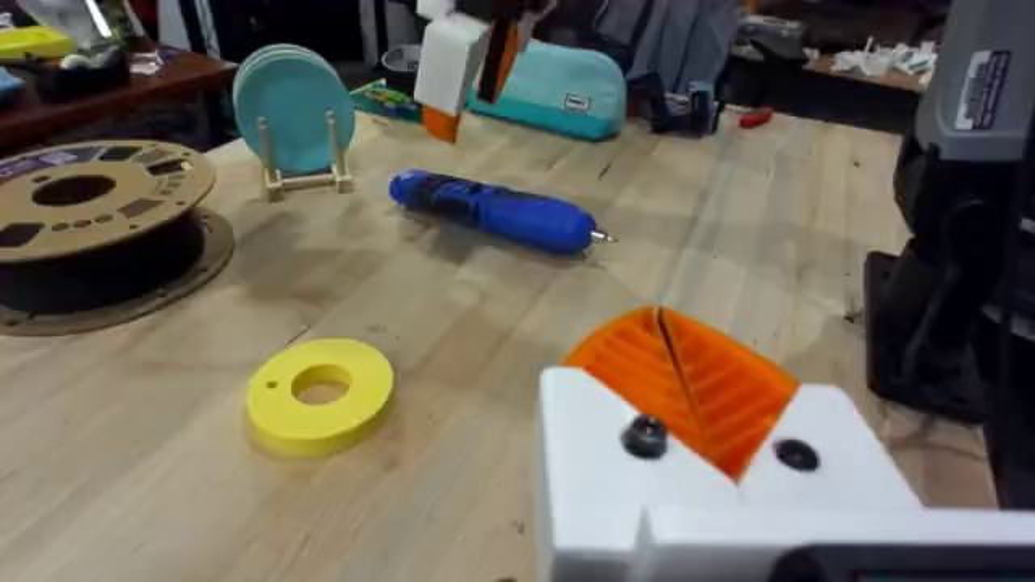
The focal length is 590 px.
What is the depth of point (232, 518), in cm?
31.1
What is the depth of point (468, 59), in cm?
41.1
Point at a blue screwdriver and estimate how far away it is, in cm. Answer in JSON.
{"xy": [540, 220], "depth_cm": 51.3}
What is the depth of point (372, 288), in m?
0.480
